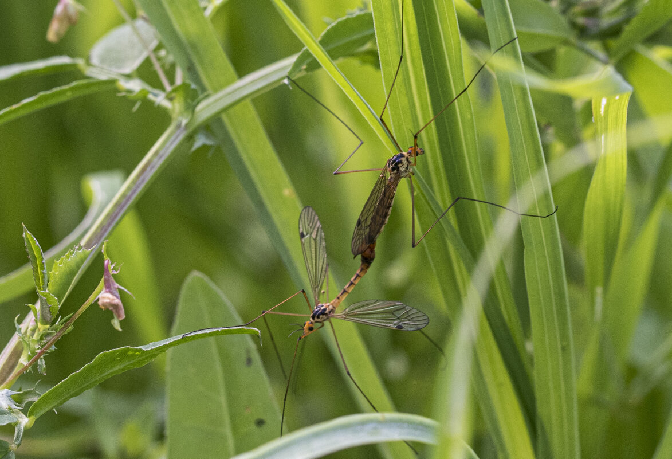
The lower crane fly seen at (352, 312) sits 8.9 cm from the camera.
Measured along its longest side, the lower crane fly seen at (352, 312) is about 3.4 cm.
